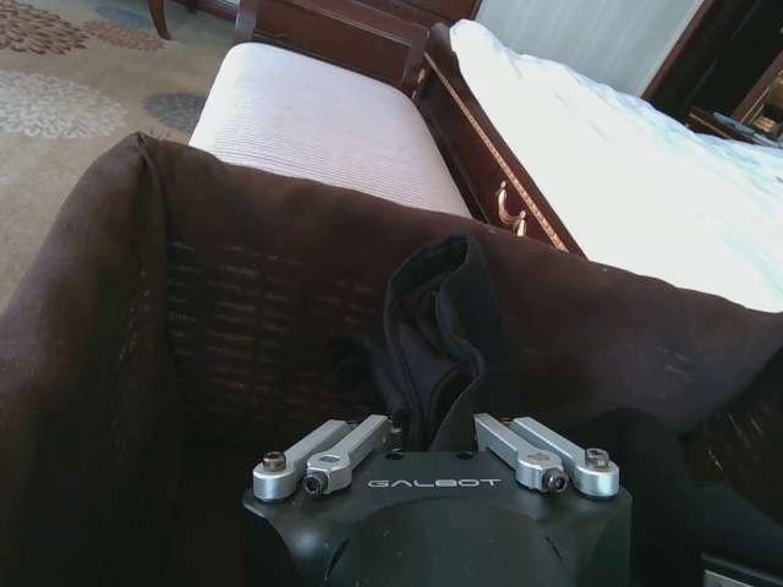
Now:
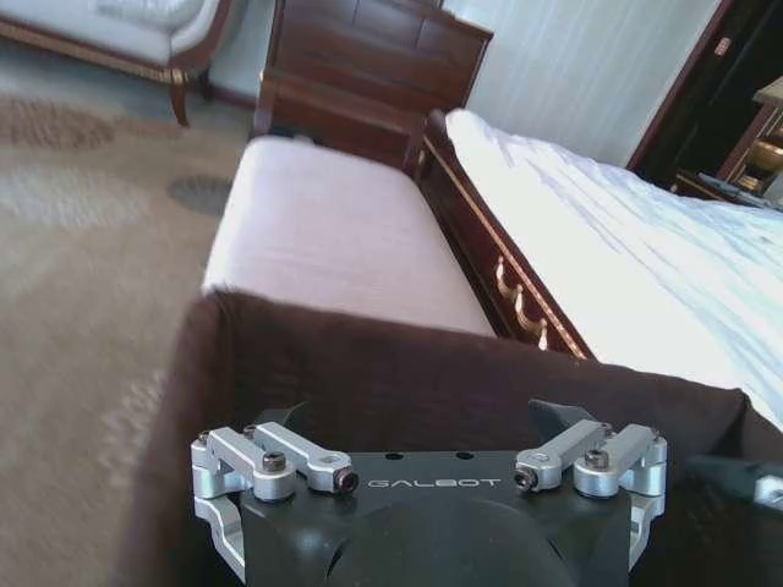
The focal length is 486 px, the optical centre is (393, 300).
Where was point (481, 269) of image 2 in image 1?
[483, 199]
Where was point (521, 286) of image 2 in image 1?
[525, 212]
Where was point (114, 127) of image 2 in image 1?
[85, 34]
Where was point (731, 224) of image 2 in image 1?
[746, 162]
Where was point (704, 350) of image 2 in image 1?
[734, 274]
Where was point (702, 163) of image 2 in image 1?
[718, 103]
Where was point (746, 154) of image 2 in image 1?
[765, 94]
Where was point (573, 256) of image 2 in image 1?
[587, 173]
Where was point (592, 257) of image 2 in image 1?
[609, 174]
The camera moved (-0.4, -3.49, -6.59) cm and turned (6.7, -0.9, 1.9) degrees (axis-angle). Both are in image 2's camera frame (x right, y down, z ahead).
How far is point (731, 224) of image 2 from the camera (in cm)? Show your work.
Match in image 1: (746, 162)
Lens distortion: small
Without the rotation = (746, 162) rotated by (-6.7, 0.9, -1.9) degrees = (744, 209)
Shift in y = 209 - 224 = -15 px
Pixels from centre = 209 - 300 = -91 px
Depth = (focal length × move down - pixels from centre × move ahead) / shift = (486 × (-3.49) - (-91) × (-6.59)) / (-15) = (-1696.14 - 599.69) / (-15) = -2295.83 / (-15) = 153.1 cm
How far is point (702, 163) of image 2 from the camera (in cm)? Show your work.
Match in image 1: (718, 103)
Lens distortion: small
Without the rotation = (718, 103) rotated by (-6.7, 0.9, -1.9) degrees = (710, 155)
Shift in x = 710 - 702 = 8 px, too small to triangulate
Depth ≈ 345.3 cm
